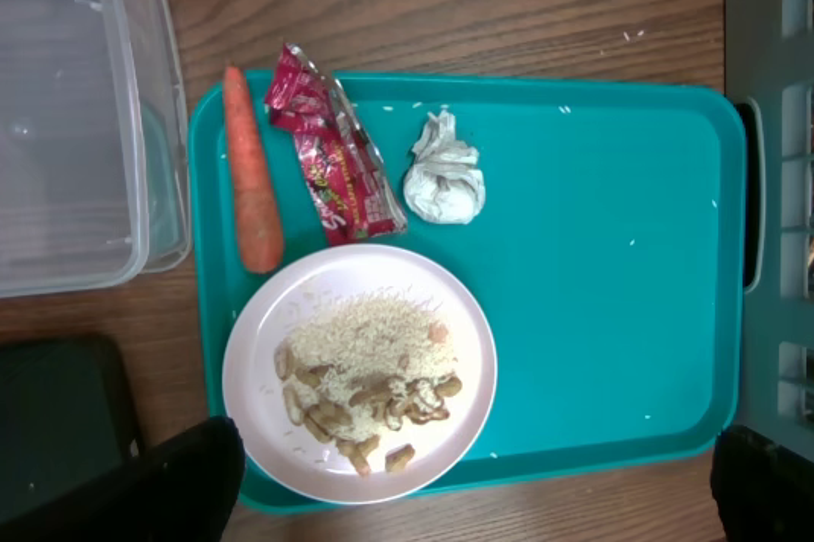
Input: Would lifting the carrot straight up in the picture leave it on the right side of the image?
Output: no
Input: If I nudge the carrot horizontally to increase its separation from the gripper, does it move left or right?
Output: left
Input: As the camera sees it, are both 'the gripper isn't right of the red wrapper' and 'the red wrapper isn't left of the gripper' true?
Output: no
